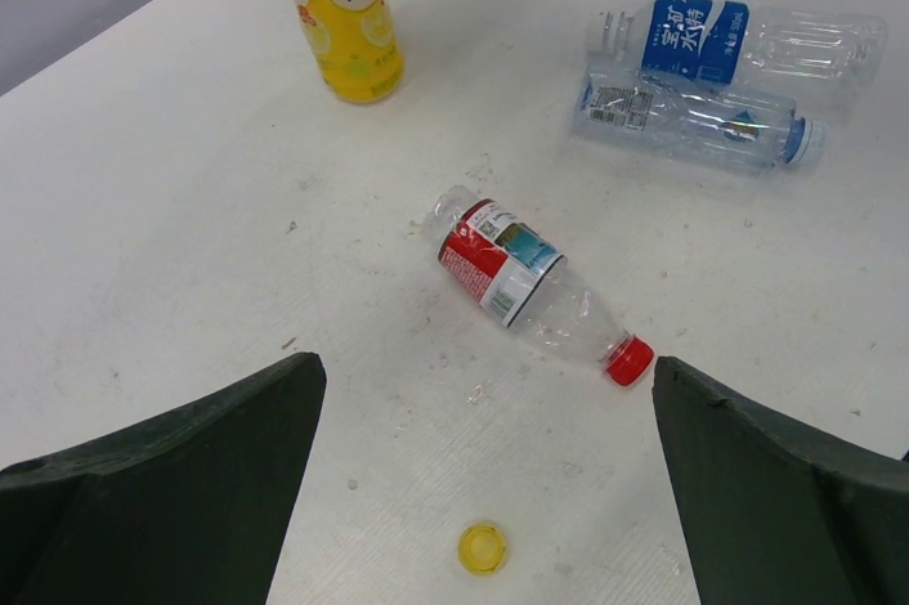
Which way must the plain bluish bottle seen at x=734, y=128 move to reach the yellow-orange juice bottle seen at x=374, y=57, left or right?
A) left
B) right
A
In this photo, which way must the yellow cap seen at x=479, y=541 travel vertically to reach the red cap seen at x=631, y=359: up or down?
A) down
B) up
B
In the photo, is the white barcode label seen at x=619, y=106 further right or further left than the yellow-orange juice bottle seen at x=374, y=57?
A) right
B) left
A
